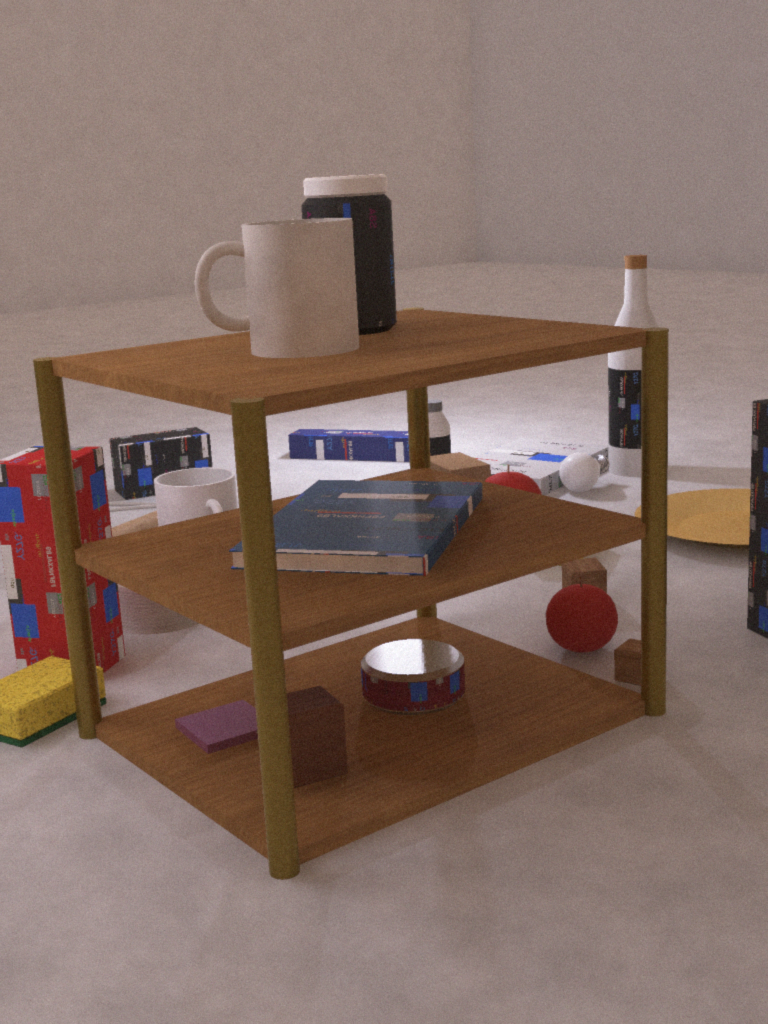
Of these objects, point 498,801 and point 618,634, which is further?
point 618,634

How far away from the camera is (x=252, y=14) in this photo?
4.91m

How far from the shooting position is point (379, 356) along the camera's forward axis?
88.8cm

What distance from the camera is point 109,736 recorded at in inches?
39.98

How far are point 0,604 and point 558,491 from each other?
2.454 feet

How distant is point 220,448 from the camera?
83.22 inches

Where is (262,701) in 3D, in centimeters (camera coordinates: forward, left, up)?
(78.5, 7.5, -11.6)

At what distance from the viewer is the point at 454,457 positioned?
5.630 ft

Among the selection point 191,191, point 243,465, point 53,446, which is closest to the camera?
point 243,465

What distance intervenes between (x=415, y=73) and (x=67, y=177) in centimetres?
164.6

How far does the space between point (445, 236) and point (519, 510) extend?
4.78 m

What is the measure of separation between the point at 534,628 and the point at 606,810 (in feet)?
1.18

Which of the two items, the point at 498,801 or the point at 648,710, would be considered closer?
the point at 498,801

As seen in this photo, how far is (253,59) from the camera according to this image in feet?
16.23

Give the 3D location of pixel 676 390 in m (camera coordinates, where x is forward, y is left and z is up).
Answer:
(2.416, -0.552, 0.229)

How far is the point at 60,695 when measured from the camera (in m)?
1.06

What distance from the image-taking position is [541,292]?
14.148ft

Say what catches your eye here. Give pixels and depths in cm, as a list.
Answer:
- box [349,445]: 197.0 cm
